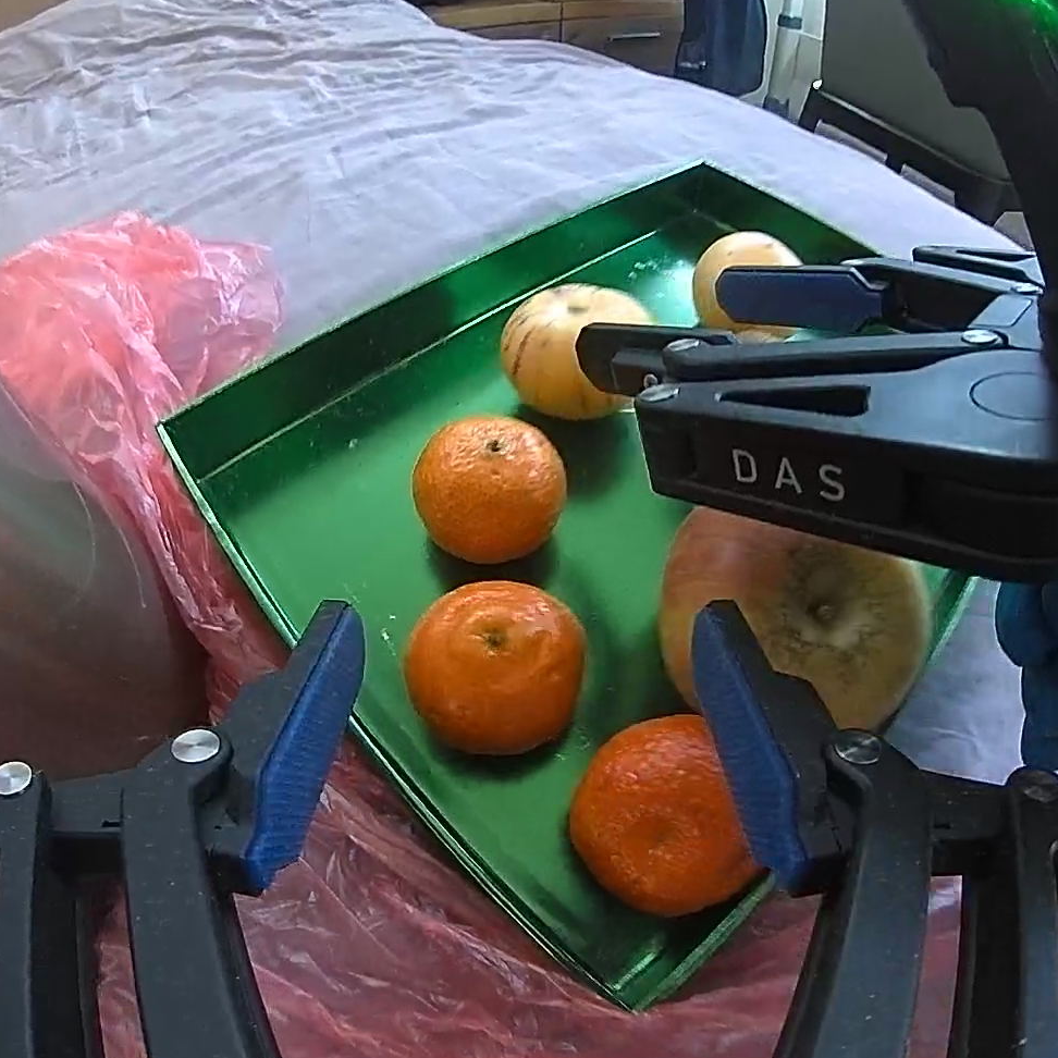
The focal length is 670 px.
> On a centred gripper, which side is a bumper pad against the green tray located at 302,470 least needed, left or right?
right
> Sliding the green tray located at 302,470 straight sideways out of the frame, which way is the longer trip, right or left?
right
